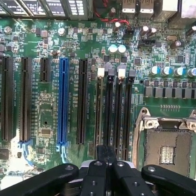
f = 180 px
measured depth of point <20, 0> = 154 millimeters
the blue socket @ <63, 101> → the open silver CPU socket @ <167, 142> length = 121 millimeters
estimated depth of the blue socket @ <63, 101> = 183 millimeters
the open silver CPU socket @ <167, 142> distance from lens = 196 millimeters
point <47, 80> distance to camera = 186 millimeters
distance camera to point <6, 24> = 187 millimeters
